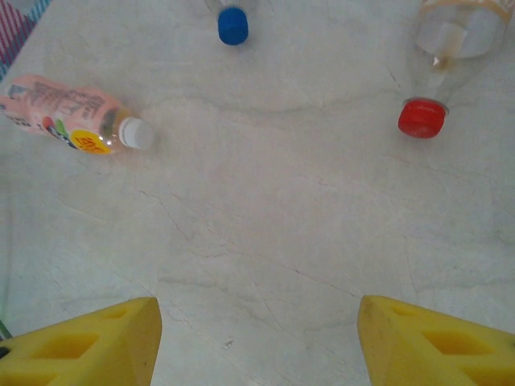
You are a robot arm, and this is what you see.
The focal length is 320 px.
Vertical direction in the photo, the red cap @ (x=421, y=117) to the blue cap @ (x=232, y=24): up.
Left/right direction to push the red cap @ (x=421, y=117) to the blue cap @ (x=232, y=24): left.
